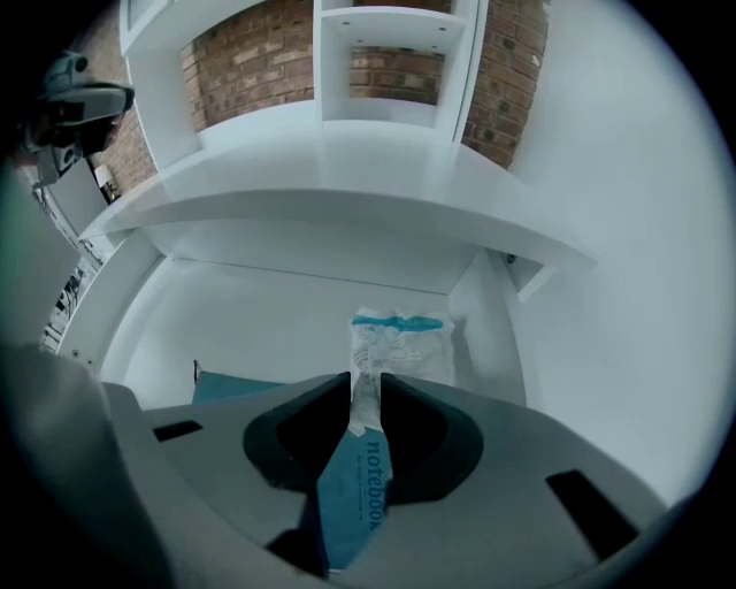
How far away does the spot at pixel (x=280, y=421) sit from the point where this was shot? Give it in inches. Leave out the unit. 2.0
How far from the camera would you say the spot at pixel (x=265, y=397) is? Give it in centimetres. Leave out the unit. 6.0
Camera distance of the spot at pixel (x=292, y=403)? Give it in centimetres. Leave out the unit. 5.9
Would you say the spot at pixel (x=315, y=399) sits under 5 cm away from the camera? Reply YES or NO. NO
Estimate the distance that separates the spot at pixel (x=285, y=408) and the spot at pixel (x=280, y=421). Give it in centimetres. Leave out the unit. 0.5
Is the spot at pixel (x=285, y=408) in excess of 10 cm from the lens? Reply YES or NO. NO
